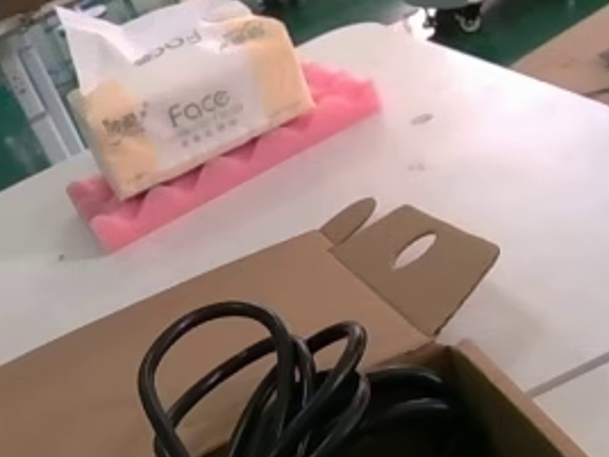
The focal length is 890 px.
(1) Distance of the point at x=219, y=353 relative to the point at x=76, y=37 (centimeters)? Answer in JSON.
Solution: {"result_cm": 33.1}
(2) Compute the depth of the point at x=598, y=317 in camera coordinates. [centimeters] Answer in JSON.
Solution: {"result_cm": 39.7}
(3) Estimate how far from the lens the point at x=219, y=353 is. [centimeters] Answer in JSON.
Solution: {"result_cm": 41.6}
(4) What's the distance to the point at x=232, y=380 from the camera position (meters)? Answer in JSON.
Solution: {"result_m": 0.378}
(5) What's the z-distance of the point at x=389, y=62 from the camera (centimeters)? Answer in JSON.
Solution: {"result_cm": 75.7}
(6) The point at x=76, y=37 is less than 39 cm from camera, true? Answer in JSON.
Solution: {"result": false}
